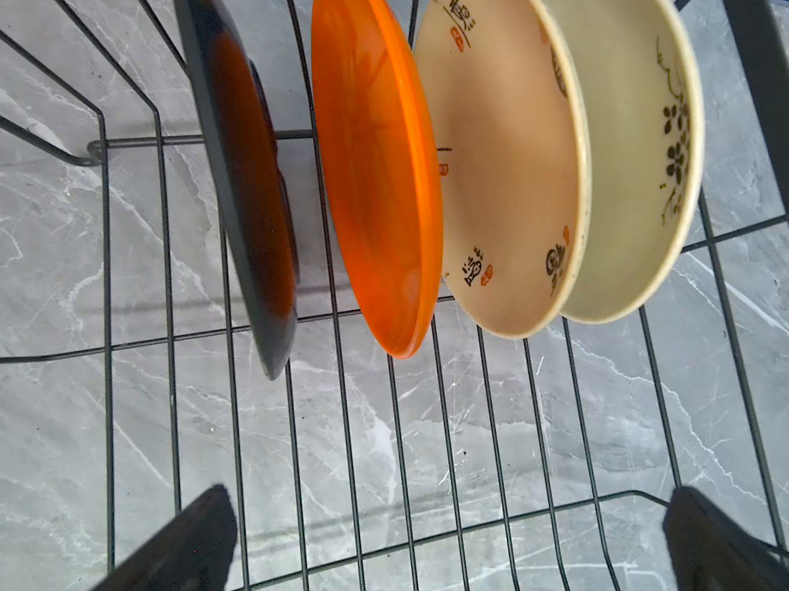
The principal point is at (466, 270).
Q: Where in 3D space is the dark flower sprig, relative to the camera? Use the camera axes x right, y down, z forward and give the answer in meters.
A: (0.077, -0.034, 0.150)
